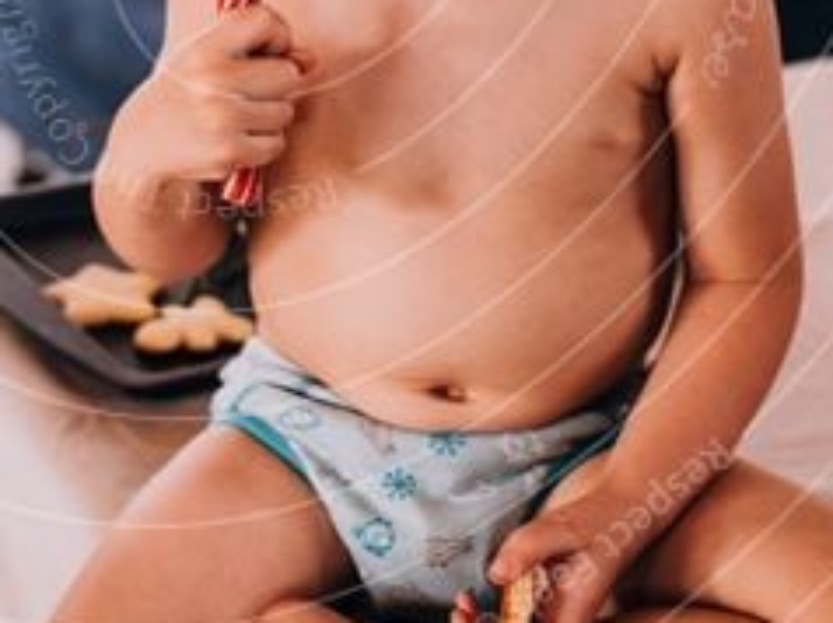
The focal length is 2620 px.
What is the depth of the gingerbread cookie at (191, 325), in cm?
108.3
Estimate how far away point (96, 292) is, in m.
1.108
